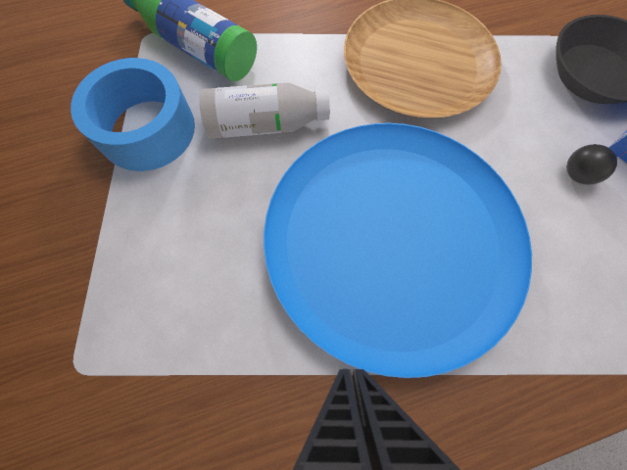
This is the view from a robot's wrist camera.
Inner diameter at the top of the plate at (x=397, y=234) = 0.24 m
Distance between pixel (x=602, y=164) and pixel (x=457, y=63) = 0.19 m
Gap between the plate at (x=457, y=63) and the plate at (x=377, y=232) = 0.02 m
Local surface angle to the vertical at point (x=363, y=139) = 53°
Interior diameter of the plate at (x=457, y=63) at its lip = 0.17 m
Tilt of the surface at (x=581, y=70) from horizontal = 0°
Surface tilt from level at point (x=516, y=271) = 40°
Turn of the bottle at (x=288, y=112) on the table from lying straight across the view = 6°
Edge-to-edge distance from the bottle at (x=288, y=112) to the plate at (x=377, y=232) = 0.02 m
